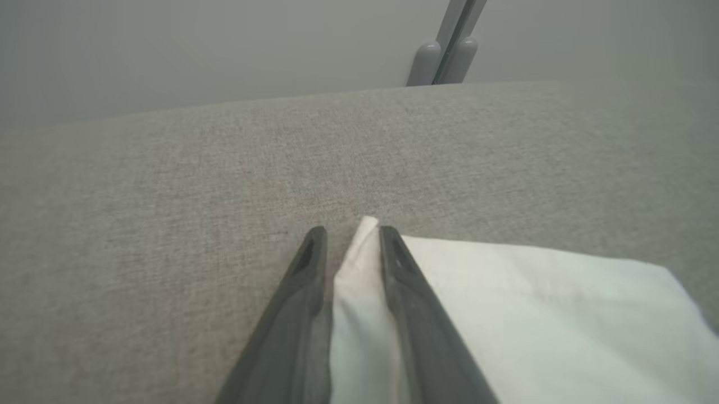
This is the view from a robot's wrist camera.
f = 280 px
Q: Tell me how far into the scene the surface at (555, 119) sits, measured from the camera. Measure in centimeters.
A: 15.7
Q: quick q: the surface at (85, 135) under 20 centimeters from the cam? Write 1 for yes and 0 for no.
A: 1
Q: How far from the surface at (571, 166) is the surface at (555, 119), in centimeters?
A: 4.0
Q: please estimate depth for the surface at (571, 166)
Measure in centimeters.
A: 13.4
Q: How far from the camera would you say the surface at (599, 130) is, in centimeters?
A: 15.7
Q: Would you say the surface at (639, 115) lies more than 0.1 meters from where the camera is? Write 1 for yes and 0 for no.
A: 1
